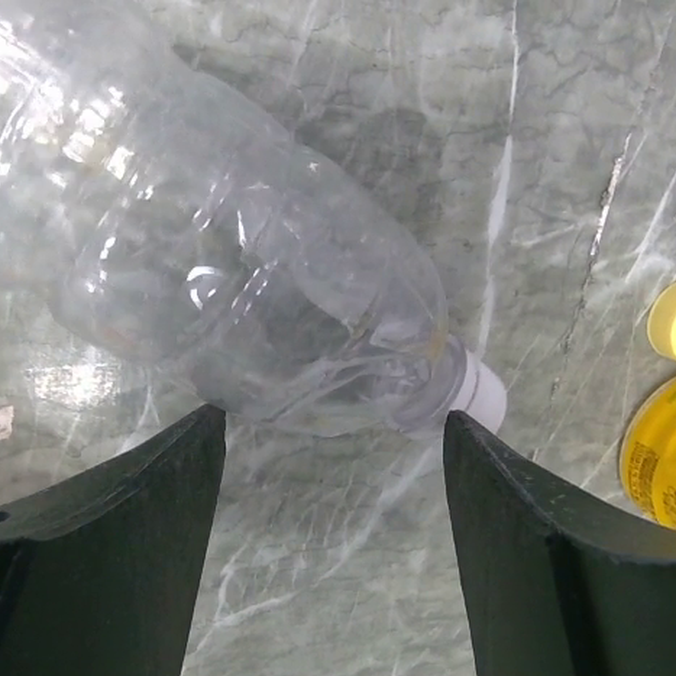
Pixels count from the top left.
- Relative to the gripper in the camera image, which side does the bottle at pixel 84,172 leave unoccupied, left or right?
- right
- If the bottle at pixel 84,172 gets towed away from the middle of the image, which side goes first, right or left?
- left
